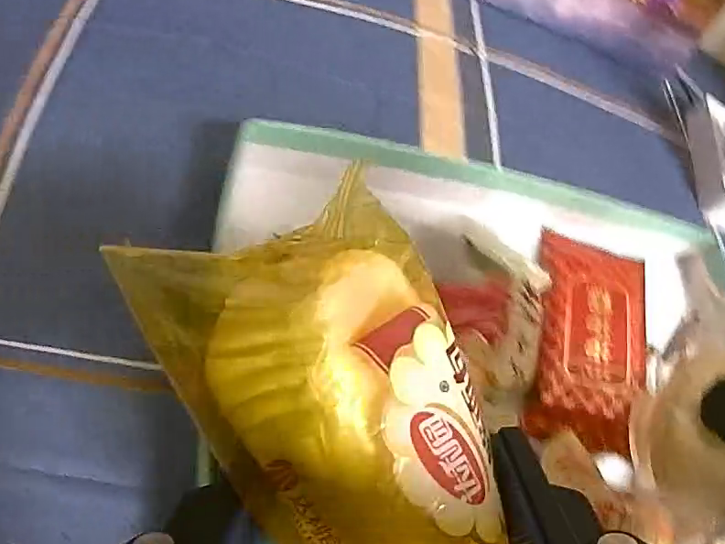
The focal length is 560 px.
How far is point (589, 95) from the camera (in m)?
0.37
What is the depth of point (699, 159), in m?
0.39
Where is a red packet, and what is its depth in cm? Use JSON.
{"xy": [591, 355], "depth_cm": 23.8}
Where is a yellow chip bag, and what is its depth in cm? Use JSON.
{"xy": [312, 355], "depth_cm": 8.6}
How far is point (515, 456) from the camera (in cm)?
10.2
